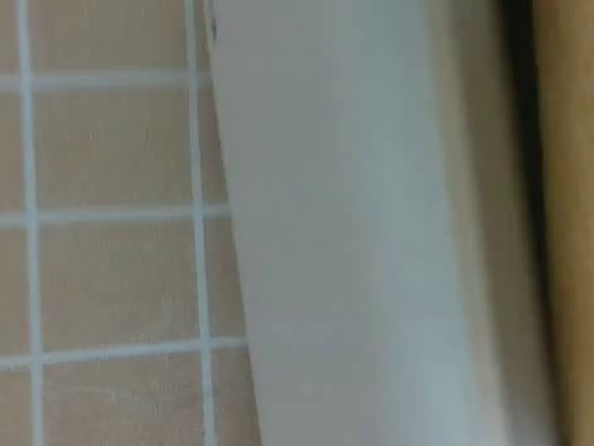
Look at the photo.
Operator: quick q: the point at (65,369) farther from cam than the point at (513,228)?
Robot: Yes
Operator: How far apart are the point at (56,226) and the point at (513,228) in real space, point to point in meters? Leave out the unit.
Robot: 0.197
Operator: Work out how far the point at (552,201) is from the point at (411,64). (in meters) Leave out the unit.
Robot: 0.032
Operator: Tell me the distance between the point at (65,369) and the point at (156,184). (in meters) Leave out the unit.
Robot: 0.062
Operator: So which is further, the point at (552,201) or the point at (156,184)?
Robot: point at (156,184)
